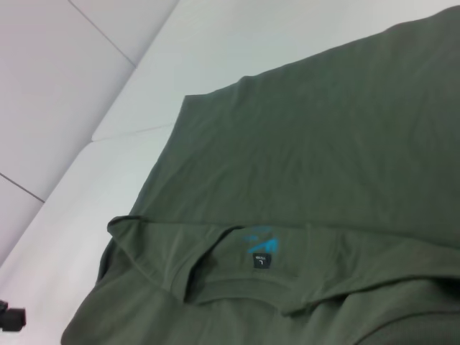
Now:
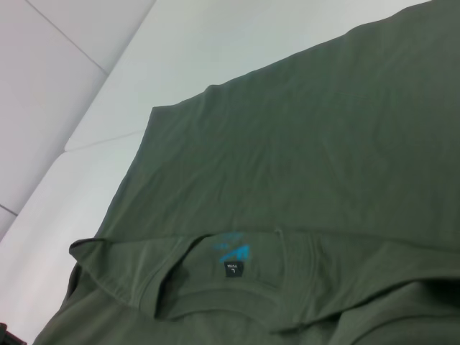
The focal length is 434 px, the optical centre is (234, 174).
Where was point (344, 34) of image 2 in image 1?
[383, 31]
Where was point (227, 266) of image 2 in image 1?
[255, 257]
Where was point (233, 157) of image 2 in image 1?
[264, 150]
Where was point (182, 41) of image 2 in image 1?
[216, 29]
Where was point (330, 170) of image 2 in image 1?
[361, 169]
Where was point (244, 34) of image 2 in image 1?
[280, 26]
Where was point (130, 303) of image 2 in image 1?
[163, 286]
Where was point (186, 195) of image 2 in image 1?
[217, 185]
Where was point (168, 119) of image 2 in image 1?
[201, 108]
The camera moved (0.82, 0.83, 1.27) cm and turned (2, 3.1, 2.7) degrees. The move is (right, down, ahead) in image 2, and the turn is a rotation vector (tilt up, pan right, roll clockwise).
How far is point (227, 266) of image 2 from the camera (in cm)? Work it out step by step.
In image 1: (255, 257)
Lens distortion: small
Corrected for the turn = (255, 257) rotated by (-2, -3.1, -2.7) degrees = (236, 272)
Shift in x = 236 - 227 = 9 px, too small to triangulate
Depth ≈ 39.5 cm
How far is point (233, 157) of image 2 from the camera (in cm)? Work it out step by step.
In image 1: (264, 150)
Lens distortion: small
Corrected for the turn = (264, 150) rotated by (-2, -3.1, -2.7) degrees = (240, 164)
Shift in x = 240 - 233 = 7 px, too small to triangulate
Depth ≈ 49.5 cm
